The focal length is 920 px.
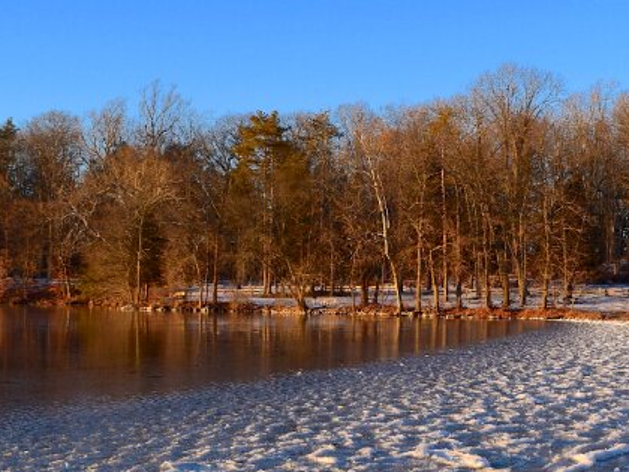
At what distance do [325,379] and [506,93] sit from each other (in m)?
35.7

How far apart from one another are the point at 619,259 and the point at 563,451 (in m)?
64.1

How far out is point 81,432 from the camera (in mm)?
11750

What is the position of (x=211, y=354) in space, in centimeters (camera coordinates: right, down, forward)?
(-269, 318, 2508)

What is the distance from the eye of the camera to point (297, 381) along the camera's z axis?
1764 cm

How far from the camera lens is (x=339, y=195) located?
60.2m

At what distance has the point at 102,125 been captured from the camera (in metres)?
70.4

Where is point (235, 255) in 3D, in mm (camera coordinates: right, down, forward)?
(-4829, 1311, 59827)

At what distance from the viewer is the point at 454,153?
51.0m

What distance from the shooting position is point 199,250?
6014cm

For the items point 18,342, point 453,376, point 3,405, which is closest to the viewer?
point 3,405

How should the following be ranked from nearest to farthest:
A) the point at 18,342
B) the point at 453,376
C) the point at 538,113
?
1. the point at 453,376
2. the point at 18,342
3. the point at 538,113

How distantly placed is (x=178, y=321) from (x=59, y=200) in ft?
81.1

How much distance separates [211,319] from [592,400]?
3570 cm

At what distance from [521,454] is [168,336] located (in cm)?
2495

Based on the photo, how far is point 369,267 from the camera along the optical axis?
54370mm

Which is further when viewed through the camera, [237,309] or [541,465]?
[237,309]

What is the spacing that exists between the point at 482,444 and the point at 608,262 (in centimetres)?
6058

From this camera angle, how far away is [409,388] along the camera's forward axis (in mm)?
15852

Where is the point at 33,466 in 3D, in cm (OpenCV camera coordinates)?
(-275, 231, 950)

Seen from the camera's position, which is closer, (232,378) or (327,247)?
(232,378)

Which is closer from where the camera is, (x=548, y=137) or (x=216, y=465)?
(x=216, y=465)

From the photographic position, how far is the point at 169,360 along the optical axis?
902 inches
